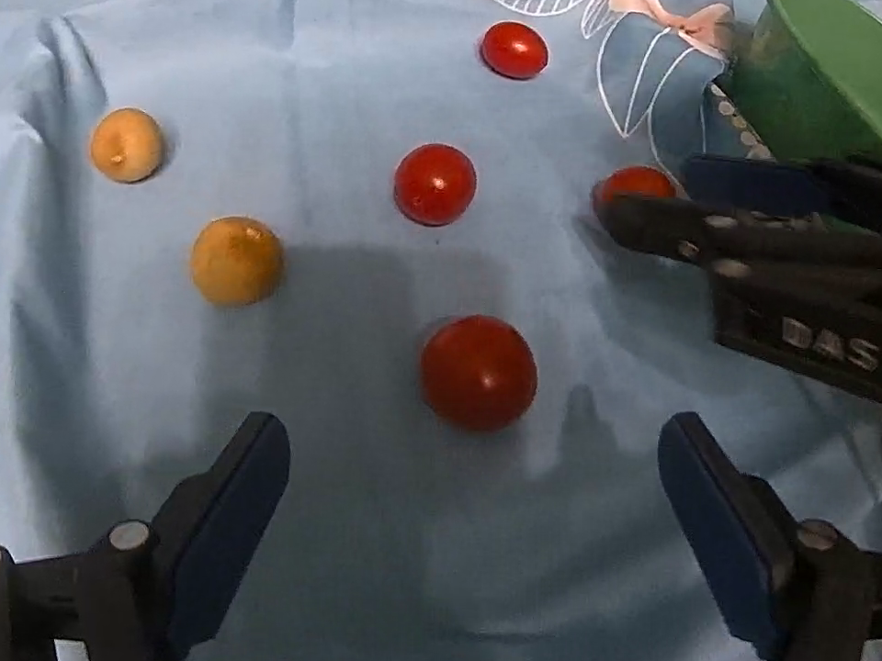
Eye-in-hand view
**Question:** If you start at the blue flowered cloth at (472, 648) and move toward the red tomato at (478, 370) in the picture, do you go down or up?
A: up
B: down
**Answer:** A

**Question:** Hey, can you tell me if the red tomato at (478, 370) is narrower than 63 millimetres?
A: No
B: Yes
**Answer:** B

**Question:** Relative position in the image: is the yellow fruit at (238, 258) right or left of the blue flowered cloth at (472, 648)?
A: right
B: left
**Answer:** B

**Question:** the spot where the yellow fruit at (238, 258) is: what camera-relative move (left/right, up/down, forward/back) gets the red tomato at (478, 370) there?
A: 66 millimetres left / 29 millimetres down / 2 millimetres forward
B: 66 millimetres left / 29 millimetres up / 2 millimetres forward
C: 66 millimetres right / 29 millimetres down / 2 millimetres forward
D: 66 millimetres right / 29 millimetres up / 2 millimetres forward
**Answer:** B

